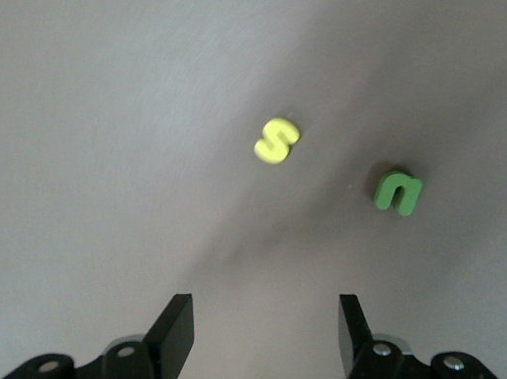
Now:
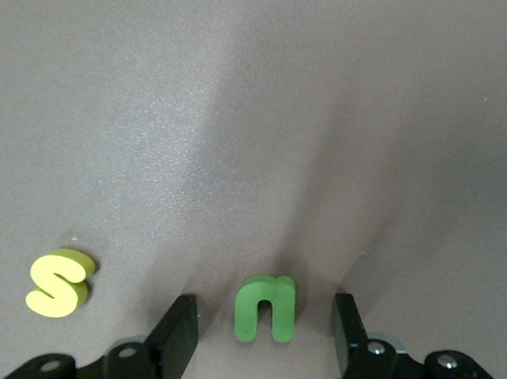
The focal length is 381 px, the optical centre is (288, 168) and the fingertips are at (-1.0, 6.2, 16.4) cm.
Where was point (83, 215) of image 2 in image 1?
[298, 98]
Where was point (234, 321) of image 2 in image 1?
[378, 195]
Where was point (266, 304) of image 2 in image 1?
[401, 189]
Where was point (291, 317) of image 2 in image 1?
[413, 201]
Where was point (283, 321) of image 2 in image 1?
[408, 203]
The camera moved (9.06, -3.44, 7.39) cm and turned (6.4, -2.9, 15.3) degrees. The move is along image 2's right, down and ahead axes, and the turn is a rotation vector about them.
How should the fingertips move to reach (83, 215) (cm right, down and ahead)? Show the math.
In image 1: (298, 98)
Lens distortion: small
Corrected for the turn = (298, 98) rotated by (-6.4, 2.9, -15.3) degrees = (304, 138)
Parallax in x = 304 − 83 = 221 px
Pixels from centre = 304 − 288 = 16 px
Depth = (focal length × move right − pixels from centre × move ahead) / parallax = (381 × 9.06 − 16 × 7.39) / 221 = (3451.86 − 118.24) / 221 = 3333.62 / 221 = 15.1 cm
Right of the camera = (x − centre x) × depth / focal length = (83 − 288) × 15.1 / 381 = -8.1 cm
Down from the camera = (y − centre y) × depth / focal length = (215 − 168) × 15.1 / 381 = 1.9 cm
Offset = (right, down, depth) − fingertips = (-8.1, 1.9, 15.1) − (-1.0, 6.2, 16.4) = (-7.1, -4.3, -1.3) cm
Is that point where the fingertips would close? no
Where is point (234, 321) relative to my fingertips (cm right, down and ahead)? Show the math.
In image 1: (378, 195)
Lens distortion: small
Corrected for the turn = (378, 195) rotated by (-6.4, 2.9, -15.3) degrees = (409, 210)
Parallax in x = 409 − 234 = 175 px
Pixels from centre = 409 − 288 = 121 px
Depth = (focal length × move right − pixels from centre × move ahead) / parallax = (381 × 9.06 − 121 × 7.39) / 175 = (3451.86 − 894.19) / 175 = 2557.67 / 175 = 14.6 cm
Right of the camera = (x − centre x) × depth / focal length = (234 − 288) × 14.6 / 381 = -2.1 cm
Down from the camera = (y − centre y) × depth / focal length = (321 − 168) × 14.6 / 381 = 5.9 cm
Offset = (right, down, depth) − fingertips = (-2.1, 5.9, 14.6) − (-1.0, 6.2, 16.4) = (-1.1, -0.3, -1.8) cm
Is that point where the fingertips would close? yes
